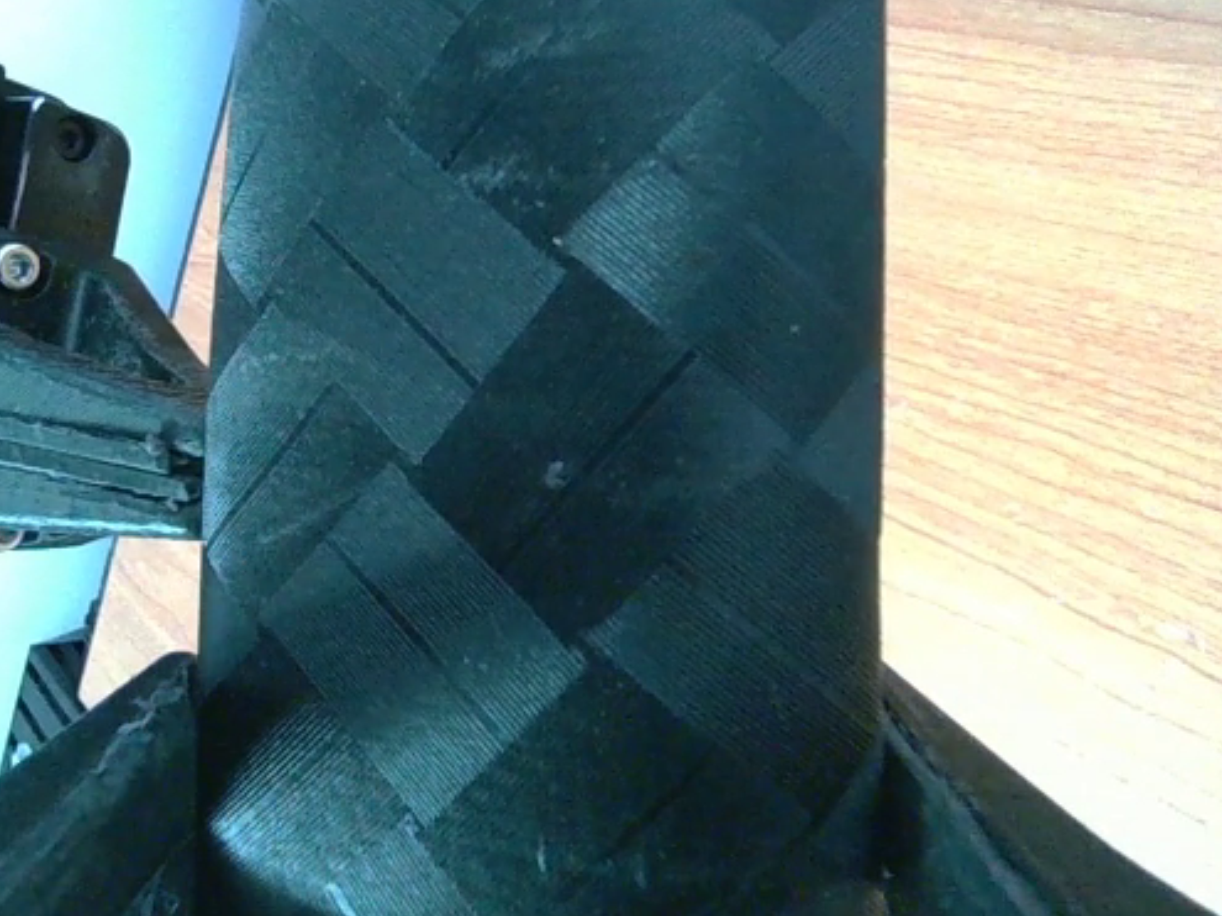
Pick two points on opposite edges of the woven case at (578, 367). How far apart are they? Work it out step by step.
Actual size ≈ 5.5 cm
Edges: (213, 367), (882, 367)
Size in pixels = 882 − 213 = 669 px
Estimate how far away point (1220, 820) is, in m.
0.234
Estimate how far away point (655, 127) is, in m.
0.072
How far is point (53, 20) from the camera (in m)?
0.571
